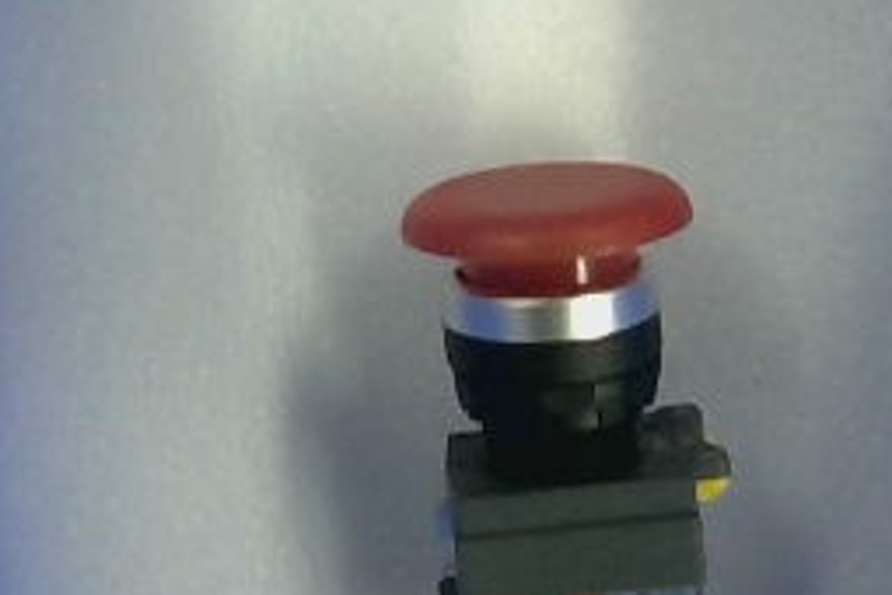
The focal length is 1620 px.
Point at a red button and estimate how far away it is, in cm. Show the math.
Position in the image: (533, 229)
Endpoints: (404, 229), (676, 229)
Size in the image = 676 - 404 = 272 px
Physical size ≈ 3.7 cm
Depth = focal length × physical size / size in the image = 1620 × 3.7 / 272 = 22.0 cm
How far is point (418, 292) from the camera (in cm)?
24.0
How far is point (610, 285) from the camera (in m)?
0.209
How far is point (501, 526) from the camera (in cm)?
21.2
